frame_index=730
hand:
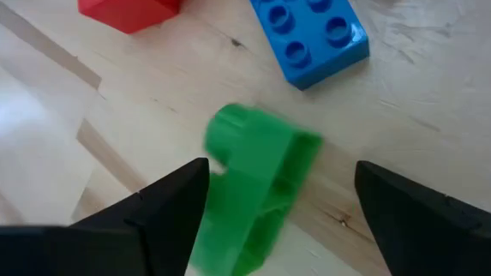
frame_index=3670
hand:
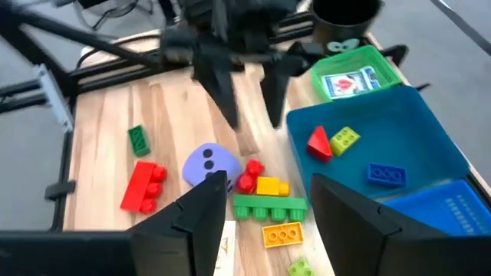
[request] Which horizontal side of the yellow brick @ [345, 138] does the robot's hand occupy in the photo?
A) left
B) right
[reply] A)
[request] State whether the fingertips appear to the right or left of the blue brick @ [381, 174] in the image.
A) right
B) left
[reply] B)
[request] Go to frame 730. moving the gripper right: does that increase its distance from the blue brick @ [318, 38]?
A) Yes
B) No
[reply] B)
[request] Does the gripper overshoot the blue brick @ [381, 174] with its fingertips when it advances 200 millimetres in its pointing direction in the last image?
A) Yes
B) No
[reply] B)
